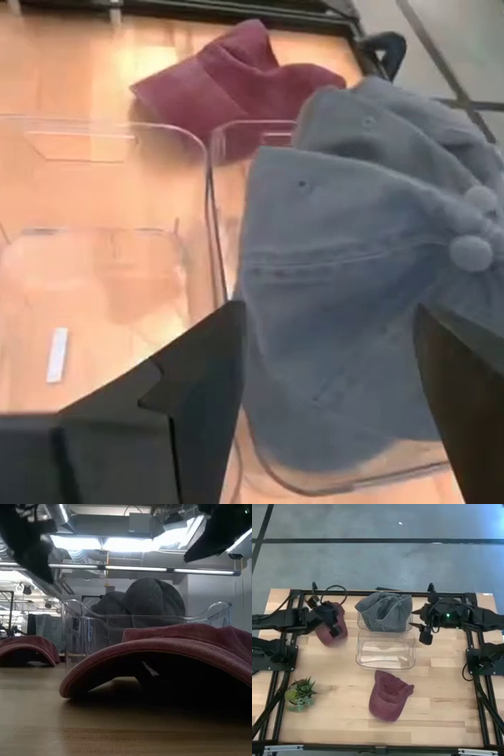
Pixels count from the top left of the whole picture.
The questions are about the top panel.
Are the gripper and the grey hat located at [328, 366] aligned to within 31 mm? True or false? false
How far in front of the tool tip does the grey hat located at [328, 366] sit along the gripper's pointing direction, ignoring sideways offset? 8.7 cm
